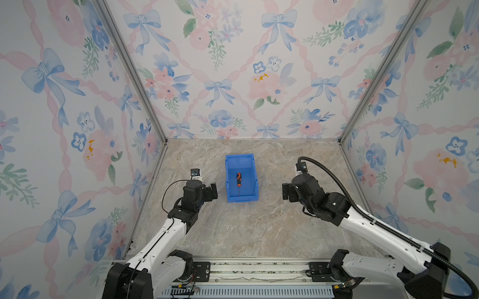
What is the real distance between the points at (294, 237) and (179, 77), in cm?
94.9
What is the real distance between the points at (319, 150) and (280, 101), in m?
0.402
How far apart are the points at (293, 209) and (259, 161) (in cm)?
33.4
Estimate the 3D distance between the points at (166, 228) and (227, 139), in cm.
78.6
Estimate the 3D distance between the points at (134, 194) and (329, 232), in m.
0.963
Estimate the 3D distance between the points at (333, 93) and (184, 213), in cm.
94.9
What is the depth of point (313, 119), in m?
1.141
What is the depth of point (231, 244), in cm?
82.8
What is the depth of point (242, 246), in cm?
82.2
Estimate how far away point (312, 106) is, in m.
1.058
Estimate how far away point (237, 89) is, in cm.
99.5
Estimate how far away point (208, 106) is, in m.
1.070
